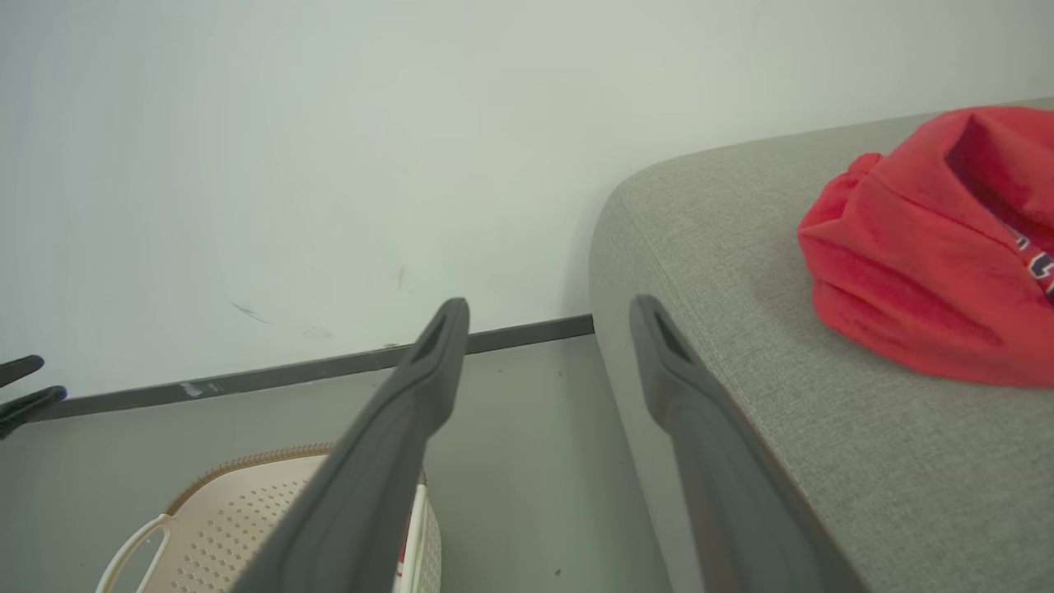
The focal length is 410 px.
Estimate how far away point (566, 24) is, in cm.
42.3
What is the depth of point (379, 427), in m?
0.07
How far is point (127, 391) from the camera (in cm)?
73.5
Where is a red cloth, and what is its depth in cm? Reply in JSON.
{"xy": [927, 227], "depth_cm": 15.8}
